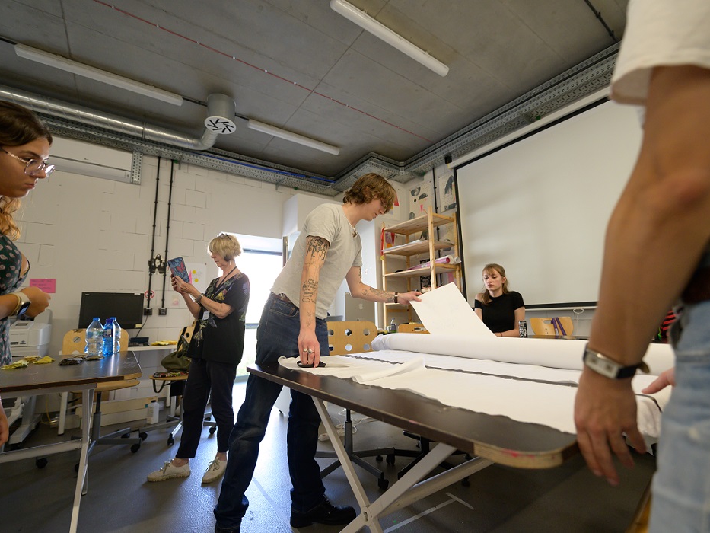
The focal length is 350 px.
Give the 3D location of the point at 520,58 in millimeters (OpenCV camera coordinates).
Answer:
(1406, -1770, 2986)

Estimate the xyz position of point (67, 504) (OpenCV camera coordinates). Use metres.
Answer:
(-1.42, 1.18, 1.76)

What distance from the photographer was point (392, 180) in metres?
4.99

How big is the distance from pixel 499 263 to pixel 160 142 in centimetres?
382

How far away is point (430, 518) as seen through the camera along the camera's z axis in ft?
5.09

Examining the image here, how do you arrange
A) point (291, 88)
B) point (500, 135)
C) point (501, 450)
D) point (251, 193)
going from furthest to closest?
point (251, 193) > point (500, 135) > point (291, 88) > point (501, 450)

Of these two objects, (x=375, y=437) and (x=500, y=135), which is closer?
(x=375, y=437)

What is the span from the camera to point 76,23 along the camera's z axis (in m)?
2.57

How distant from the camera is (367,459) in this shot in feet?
7.42

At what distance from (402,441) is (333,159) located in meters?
3.56

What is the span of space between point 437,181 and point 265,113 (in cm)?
225

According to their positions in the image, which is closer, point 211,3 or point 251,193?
point 211,3

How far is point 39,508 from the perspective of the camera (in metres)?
1.73

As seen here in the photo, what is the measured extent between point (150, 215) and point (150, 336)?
1389 millimetres

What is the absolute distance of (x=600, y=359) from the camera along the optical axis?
42cm

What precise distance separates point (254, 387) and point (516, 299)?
2.36 m

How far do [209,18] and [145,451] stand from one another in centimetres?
310

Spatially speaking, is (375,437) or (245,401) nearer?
(245,401)

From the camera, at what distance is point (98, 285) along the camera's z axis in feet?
12.4

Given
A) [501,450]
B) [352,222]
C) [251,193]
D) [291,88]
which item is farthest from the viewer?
[251,193]

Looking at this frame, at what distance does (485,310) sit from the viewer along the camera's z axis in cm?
302

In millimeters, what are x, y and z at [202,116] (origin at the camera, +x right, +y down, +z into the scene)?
(-1610, -1594, 3761)

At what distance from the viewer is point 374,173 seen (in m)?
1.63
